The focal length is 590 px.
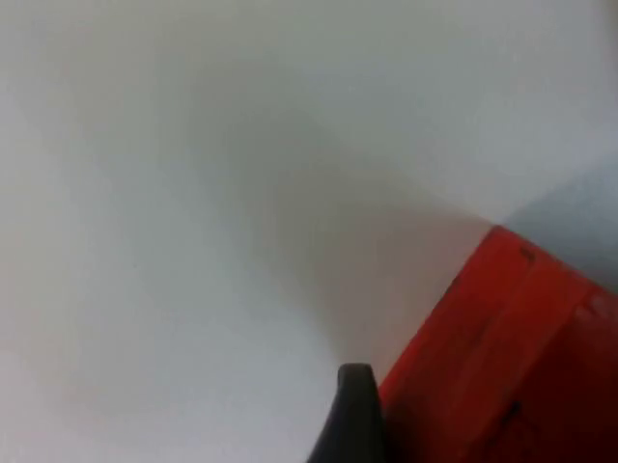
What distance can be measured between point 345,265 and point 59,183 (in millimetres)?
64

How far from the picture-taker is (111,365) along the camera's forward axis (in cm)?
13.5

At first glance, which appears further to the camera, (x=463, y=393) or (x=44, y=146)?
(x=44, y=146)

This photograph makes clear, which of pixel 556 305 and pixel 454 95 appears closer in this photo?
pixel 556 305

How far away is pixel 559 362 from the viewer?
8.1 centimetres

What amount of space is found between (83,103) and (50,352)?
56mm

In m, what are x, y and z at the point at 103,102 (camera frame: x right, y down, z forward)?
(-0.043, -0.029, 0.124)

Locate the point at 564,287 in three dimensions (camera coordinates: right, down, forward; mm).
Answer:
(36, 7, 86)

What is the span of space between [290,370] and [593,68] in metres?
0.089

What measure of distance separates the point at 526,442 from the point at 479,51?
0.075m

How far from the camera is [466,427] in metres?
0.086

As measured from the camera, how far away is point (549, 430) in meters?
0.081

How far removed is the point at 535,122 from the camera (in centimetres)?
12.0

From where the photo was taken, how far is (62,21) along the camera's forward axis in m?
0.121

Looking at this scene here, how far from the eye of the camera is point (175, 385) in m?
0.136

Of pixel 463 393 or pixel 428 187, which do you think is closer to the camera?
pixel 463 393

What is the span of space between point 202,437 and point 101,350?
0.030m

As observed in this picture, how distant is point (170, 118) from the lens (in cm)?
12.4

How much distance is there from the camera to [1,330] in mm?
135

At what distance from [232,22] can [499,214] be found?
67 mm

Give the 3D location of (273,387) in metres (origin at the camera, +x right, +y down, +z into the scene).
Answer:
(-0.009, 0.033, 0.134)
